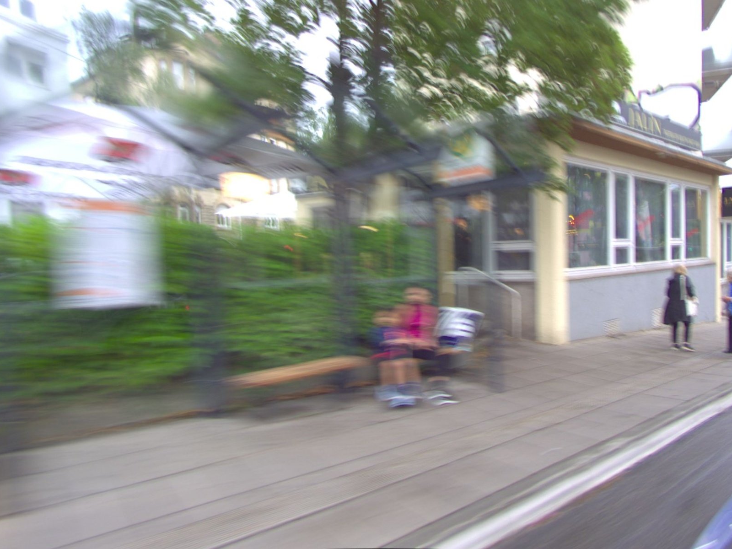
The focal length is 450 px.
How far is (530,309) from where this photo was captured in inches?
344

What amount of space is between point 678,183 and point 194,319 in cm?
1451

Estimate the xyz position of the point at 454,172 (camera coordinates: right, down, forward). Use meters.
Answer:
(1.19, -1.32, 6.03)

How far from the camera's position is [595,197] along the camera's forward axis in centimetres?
1034

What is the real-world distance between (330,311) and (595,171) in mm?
8309

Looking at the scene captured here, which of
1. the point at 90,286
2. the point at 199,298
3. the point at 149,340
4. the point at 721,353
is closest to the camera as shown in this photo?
the point at 90,286

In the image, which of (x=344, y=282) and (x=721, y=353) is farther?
(x=721, y=353)

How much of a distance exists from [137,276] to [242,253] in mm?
1010

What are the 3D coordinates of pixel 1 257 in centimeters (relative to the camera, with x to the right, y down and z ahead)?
(-285, -13, 368)

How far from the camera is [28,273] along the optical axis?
3814 millimetres

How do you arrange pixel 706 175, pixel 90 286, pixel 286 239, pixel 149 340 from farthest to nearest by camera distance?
pixel 706 175 > pixel 286 239 > pixel 149 340 > pixel 90 286

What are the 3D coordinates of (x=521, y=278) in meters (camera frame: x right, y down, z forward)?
(3.09, 0.07, 8.87)

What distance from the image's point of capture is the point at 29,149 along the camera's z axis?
6.63 metres

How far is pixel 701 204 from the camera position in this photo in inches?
574

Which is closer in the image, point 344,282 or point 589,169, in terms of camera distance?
point 344,282

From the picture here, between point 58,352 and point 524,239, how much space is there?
25.3 feet

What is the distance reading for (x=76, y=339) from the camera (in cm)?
391

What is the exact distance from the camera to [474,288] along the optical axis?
9305 mm

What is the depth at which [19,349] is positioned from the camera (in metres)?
3.77

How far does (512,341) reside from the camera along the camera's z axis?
8.53 m

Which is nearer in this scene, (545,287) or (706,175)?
(545,287)

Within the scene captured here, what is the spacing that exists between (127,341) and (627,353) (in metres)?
7.72

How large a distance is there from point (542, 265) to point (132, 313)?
7.04m
